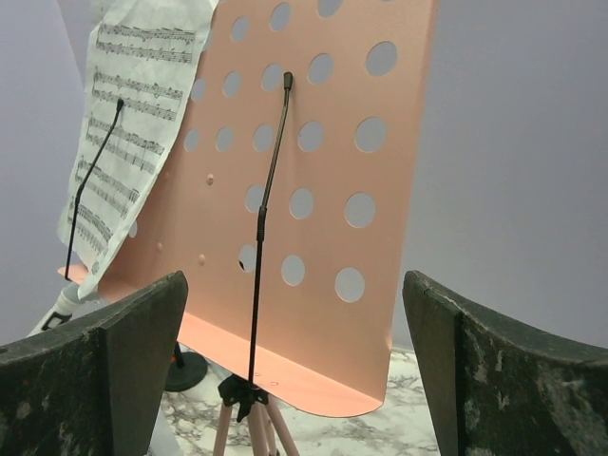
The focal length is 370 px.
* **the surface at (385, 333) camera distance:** 196 mm
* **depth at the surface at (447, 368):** 102 mm
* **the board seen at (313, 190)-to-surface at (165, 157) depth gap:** 93 mm
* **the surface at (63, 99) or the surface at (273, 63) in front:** the surface at (273, 63)
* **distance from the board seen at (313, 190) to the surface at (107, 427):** 165 mm
